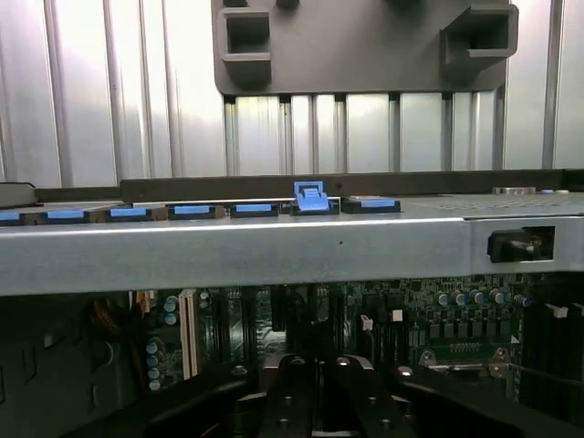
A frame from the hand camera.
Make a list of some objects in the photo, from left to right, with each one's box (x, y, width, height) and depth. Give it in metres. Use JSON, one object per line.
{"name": "silver metal server chassis", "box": [0, 194, 584, 102], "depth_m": 0.098}
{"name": "blue plastic latch", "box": [47, 210, 37, 9], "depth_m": 0.113}
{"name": "blue plastic latch", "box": [110, 207, 37, 10], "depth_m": 0.115}
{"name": "blue plastic latch", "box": [173, 205, 37, 9], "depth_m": 0.116}
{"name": "green circuit board", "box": [189, 275, 346, 95], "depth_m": 0.259}
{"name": "gray plastic tray", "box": [211, 0, 307, 95], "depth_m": 0.241}
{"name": "blue plastic latch", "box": [294, 182, 36, 29], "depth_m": 0.131}
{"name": "blue plastic latch", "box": [360, 199, 36, 9], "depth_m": 0.120}

